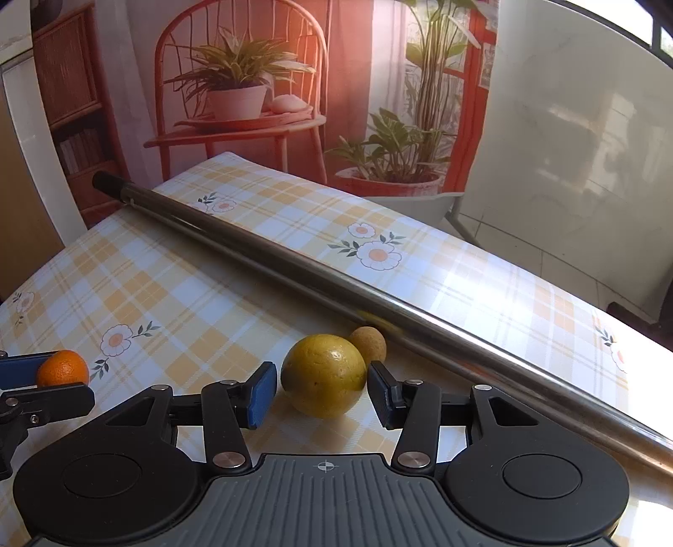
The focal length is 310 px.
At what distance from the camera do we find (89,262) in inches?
10.52

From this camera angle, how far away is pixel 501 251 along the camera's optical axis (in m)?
1.060

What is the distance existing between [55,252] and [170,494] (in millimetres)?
1188

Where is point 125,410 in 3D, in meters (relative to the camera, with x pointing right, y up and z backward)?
(-0.053, -0.031, -0.068)

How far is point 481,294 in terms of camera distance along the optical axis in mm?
243

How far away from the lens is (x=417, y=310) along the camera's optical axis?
0.193 metres

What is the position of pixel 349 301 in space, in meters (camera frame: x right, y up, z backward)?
(0.018, -0.005, -0.209)

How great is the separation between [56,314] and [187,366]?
16.6 cm

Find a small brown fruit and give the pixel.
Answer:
(368, 345)

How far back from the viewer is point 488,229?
3.742 feet

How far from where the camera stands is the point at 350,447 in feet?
0.527

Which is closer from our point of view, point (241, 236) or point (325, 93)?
point (241, 236)

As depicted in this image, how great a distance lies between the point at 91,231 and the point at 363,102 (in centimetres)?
68.2

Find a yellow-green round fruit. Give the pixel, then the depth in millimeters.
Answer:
(324, 375), 146 millimeters

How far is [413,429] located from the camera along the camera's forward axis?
0.070 meters

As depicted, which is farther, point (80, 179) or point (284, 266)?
point (80, 179)

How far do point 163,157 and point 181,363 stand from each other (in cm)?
69.9

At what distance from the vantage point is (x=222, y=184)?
14.53 inches
